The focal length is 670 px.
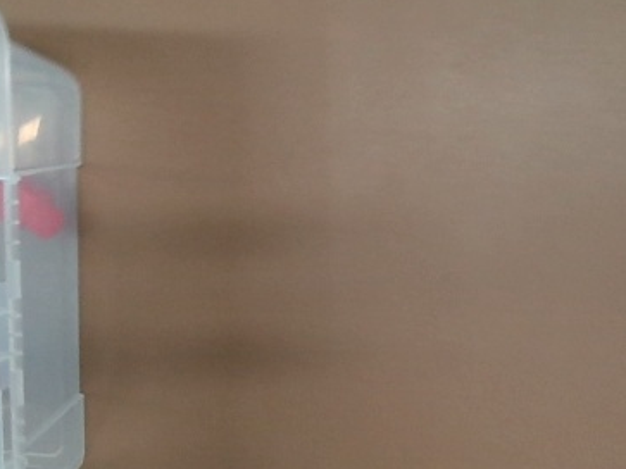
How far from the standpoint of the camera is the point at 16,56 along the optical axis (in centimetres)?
42.3

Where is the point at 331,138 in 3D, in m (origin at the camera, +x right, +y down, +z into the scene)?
(0.015, -0.072, 0.511)

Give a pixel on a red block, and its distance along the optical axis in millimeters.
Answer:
[40, 209], 476 millimeters

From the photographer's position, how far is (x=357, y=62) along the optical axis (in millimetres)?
502

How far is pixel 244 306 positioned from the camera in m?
0.533

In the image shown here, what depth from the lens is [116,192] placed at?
1.740 feet

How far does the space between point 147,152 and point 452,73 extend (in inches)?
9.38

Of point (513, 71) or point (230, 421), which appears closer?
point (513, 71)

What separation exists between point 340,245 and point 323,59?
14.0 cm

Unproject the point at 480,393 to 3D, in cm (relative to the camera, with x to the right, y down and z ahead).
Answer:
(13.4, 12.8, 52.2)

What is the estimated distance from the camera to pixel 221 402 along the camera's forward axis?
0.543 metres

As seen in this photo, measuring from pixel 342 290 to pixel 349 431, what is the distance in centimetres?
11.8

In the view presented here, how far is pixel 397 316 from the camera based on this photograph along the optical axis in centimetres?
52.2

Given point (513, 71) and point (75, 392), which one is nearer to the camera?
point (513, 71)

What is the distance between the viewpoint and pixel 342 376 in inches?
20.96

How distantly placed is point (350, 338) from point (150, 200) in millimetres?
190

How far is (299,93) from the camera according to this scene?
1.672 feet
